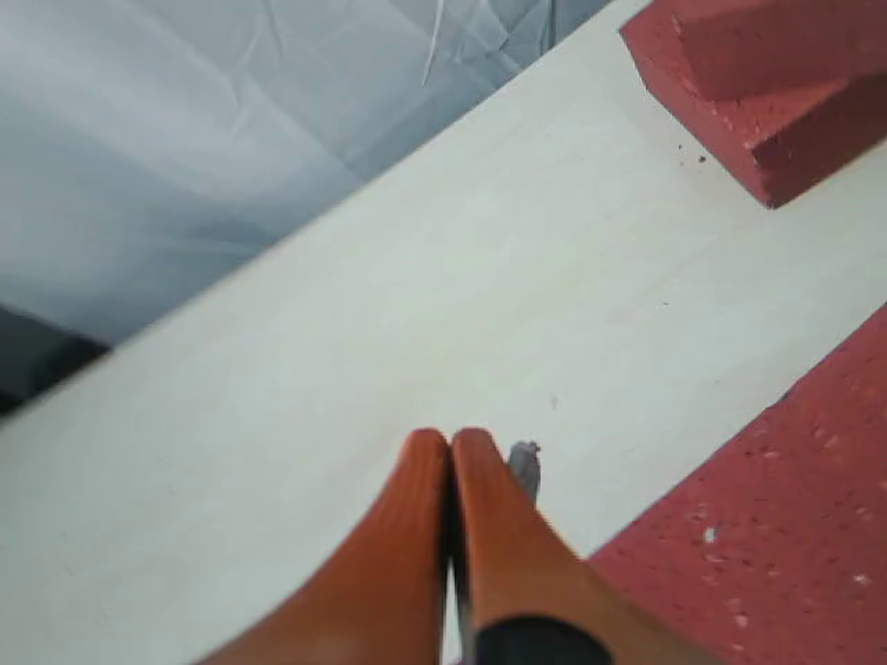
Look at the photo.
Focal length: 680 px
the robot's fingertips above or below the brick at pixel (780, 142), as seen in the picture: below
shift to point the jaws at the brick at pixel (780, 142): right: 0.14 m and up: 0.03 m
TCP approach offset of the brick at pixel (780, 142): 0.20 m
